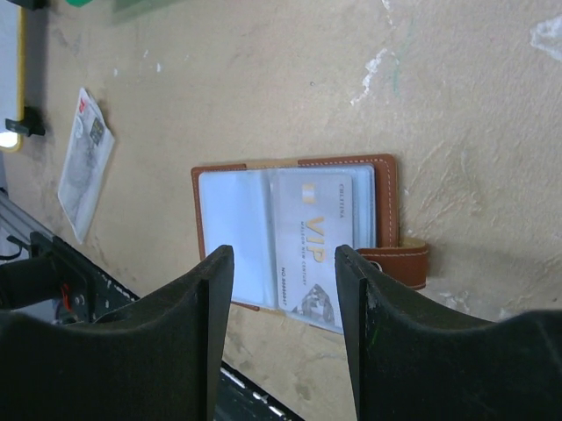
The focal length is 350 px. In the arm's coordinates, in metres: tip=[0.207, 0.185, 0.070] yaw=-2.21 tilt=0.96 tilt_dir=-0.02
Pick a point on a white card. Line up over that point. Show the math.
White card: at (313, 205)
Spot straight below the gripper: (340, 233)
Error right in the picture: about -0.018 m
Error up in the picture: about 0.014 m
Picture right, in the arm's axes = (cos(yaw), sin(yaw)) = (cos(-2.21), sin(-2.21)) = (-0.597, -0.803)
Picture up, in the arm's axes = (-sin(yaw), cos(yaw)) = (0.803, -0.597)
Move = error right * picture right + error up * picture up = -0.018 * (-0.597, -0.803) + 0.014 * (0.803, -0.597) = (0.022, 0.006) m
Target = tip + move = (0.207, 0.185) + (0.022, 0.006) = (0.229, 0.191) m
Distance to move = sqrt(0.022^2 + 0.006^2) = 0.023 m
Lined up before moving (within 0.02 m)? 0.023 >= 0.02, so no
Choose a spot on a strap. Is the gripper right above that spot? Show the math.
Strap: at (405, 263)
Spot straight below the gripper: (340, 233)
Error right in the picture: about 0.039 m
Error up in the picture: about -0.007 m
Picture right, in the arm's axes = (cos(yaw), sin(yaw)) = (cos(-2.21), sin(-2.21)) = (-0.597, -0.803)
Picture up, in the arm's axes = (-sin(yaw), cos(yaw)) = (0.803, -0.597)
Move = error right * picture right + error up * picture up = 0.039 * (-0.597, -0.803) + (-0.007) * (0.803, -0.597) = (-0.029, -0.027) m
Target = tip + move = (0.207, 0.185) + (-0.029, -0.027) = (0.178, 0.158) m
Distance to move = sqrt((-0.029)^2 + (-0.027)^2) = 0.040 m
Lined up (within 0.02 m)? 0.040 >= 0.02, so no
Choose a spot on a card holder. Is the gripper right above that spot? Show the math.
Card holder: at (244, 225)
Spot straight below the gripper: (340, 233)
Error right in the picture: about -0.075 m
Error up in the picture: about -0.005 m (measured in the arm's xy plane; from this camera angle, the point appears above the landing spot)
Picture right, in the arm's axes = (cos(yaw), sin(yaw)) = (cos(-2.21), sin(-2.21)) = (-0.597, -0.803)
Picture up, in the arm's axes = (-sin(yaw), cos(yaw)) = (0.803, -0.597)
Move = error right * picture right + error up * picture up = -0.075 * (-0.597, -0.803) + (-0.005) * (0.803, -0.597) = (0.041, 0.063) m
Target = tip + move = (0.207, 0.185) + (0.041, 0.063) = (0.248, 0.248) m
Distance to move = sqrt(0.041^2 + 0.063^2) = 0.075 m
Lined up (within 0.02 m)? 0.075 >= 0.02, so no
